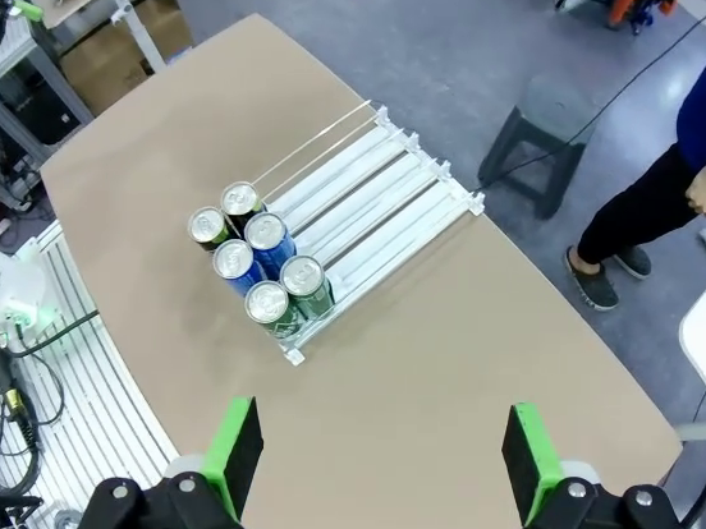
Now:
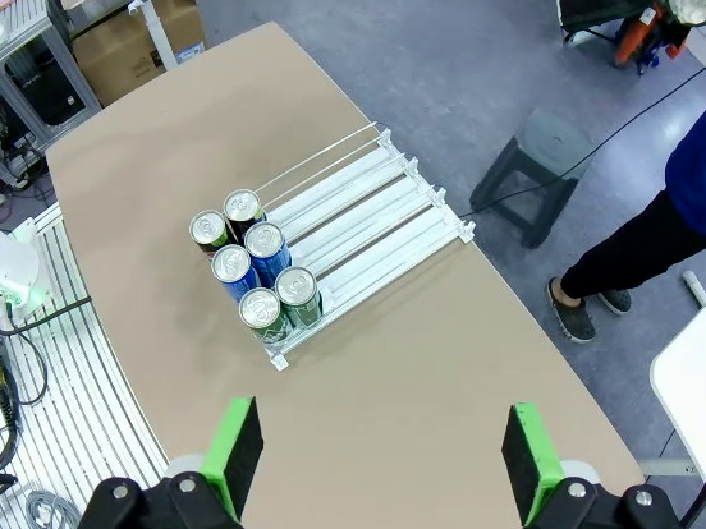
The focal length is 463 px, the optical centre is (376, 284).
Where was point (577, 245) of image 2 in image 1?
[591, 212]
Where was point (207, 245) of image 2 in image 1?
[208, 243]
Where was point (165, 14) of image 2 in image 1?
[150, 21]
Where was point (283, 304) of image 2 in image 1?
[291, 296]
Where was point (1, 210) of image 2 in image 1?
[8, 234]
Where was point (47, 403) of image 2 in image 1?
[66, 420]
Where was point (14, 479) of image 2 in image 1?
[40, 501]
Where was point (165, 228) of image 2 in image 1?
[166, 231]
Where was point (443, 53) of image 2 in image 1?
[435, 30]
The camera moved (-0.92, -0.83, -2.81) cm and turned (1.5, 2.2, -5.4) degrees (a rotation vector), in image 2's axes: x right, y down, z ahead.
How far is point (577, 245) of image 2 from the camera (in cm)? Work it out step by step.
Match in image 1: (591, 212)
Lens distortion: too large to triangulate
Depth by eye ≈ 174.5 cm
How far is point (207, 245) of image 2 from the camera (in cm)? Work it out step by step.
Match in image 1: (208, 243)
Lens distortion: too large to triangulate
Depth by eye ≈ 60.5 cm
